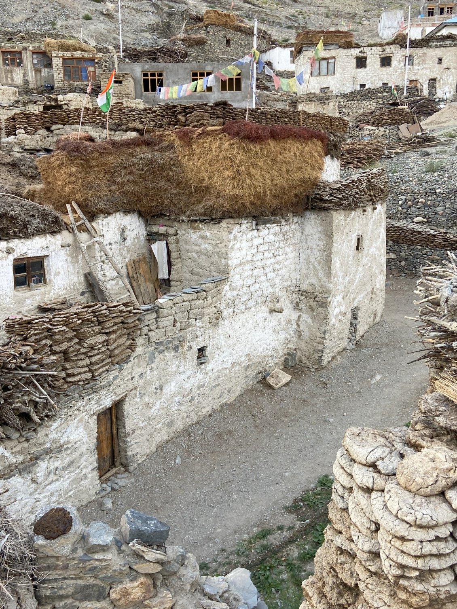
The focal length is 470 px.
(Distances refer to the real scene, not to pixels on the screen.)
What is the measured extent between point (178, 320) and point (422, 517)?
6.19 meters

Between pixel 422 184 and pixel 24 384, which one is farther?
pixel 422 184

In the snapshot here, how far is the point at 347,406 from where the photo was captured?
1121 centimetres

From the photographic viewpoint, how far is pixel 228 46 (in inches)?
1254

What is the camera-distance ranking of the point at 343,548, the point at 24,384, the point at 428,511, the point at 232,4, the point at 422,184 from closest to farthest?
the point at 428,511 → the point at 343,548 → the point at 24,384 → the point at 422,184 → the point at 232,4

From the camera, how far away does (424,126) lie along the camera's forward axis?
29.7 metres

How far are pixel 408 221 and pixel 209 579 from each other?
18.7 m

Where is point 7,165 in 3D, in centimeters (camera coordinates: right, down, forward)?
(-587, -369, 1255)

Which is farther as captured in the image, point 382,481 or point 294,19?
point 294,19

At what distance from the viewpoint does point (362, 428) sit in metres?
4.87

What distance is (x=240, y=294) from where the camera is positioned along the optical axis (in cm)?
1077

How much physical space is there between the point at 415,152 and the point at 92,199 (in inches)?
837

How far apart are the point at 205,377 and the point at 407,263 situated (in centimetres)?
1377

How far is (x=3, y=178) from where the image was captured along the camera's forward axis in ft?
38.3

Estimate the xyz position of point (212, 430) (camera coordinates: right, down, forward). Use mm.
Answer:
(-345, 2663, 9961)

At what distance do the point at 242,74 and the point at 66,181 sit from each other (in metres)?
13.0

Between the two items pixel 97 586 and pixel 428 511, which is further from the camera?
pixel 97 586

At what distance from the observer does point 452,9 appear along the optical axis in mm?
46812

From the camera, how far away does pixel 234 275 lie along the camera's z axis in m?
10.6

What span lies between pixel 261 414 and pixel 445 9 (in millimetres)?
52395

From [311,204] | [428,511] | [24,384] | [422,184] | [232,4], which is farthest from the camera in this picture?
[232,4]

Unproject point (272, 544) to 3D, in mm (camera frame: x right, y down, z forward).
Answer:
(686, 3714, 7328)

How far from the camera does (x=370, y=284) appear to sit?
14445 millimetres
